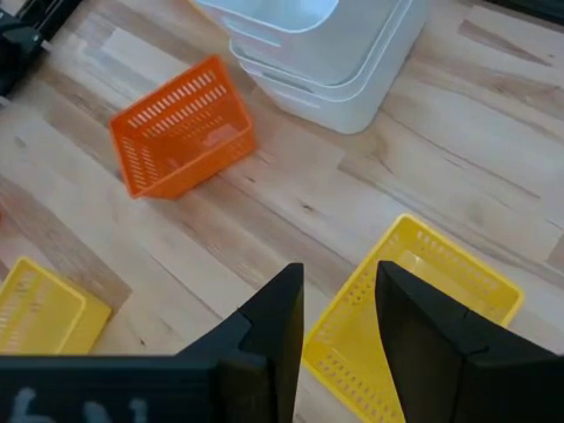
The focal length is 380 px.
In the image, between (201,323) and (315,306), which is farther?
(201,323)

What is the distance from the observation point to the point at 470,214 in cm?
35.5

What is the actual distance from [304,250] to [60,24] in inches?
22.51

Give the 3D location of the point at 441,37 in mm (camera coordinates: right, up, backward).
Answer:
(179, 195, -420)

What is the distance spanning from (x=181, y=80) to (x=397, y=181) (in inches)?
10.09

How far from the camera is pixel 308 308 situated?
1.248ft

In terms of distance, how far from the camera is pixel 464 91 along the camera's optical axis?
39.3cm

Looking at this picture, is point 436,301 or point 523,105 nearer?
point 436,301

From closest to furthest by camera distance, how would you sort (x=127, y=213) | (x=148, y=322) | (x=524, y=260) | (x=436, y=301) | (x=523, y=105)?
1. (x=436, y=301)
2. (x=524, y=260)
3. (x=523, y=105)
4. (x=148, y=322)
5. (x=127, y=213)

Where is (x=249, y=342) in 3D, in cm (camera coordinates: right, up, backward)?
(-0.5, -2.2, -6.3)

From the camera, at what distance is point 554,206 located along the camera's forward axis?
13.12 inches

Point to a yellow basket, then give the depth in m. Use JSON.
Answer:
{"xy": [350, 334], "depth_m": 0.359}

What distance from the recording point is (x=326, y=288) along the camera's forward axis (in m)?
0.38

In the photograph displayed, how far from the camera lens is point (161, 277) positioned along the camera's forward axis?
0.45 metres

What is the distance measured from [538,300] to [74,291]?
0.45m

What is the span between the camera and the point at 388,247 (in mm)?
343

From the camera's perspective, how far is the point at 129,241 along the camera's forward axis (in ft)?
1.56

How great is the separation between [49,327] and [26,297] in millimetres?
44
